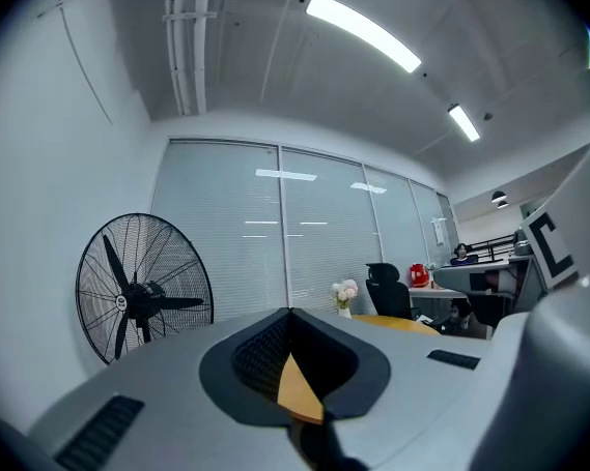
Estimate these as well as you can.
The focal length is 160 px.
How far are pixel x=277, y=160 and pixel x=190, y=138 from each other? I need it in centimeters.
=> 88.4 centimeters
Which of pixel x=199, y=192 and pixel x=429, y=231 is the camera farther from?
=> pixel x=429, y=231
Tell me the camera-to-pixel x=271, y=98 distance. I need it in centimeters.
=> 161.5 centimeters
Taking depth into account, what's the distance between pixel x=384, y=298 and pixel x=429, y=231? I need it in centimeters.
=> 202.7 centimeters
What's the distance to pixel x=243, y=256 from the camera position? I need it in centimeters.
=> 116.8 centimeters
